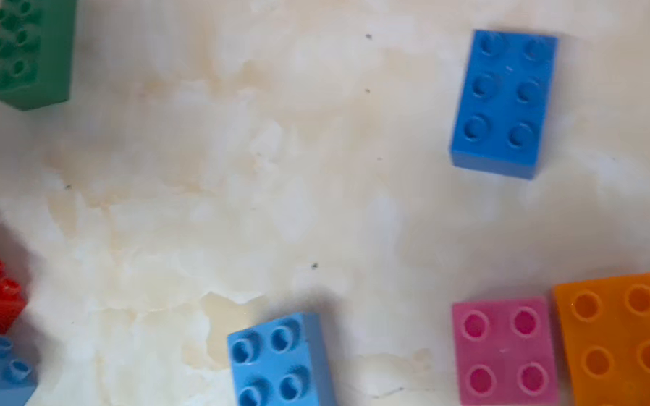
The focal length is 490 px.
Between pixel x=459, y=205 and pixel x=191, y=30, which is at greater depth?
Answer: pixel x=191, y=30
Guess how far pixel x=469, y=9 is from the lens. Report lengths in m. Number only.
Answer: 0.220
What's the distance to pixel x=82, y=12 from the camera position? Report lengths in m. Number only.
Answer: 0.299
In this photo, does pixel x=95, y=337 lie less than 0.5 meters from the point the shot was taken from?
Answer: Yes.
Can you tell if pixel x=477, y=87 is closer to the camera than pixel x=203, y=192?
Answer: Yes.
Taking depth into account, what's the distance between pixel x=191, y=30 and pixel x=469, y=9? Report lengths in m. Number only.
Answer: 0.146
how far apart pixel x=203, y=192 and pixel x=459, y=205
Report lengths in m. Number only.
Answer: 0.122
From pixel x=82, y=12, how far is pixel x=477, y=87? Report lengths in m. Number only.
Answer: 0.236
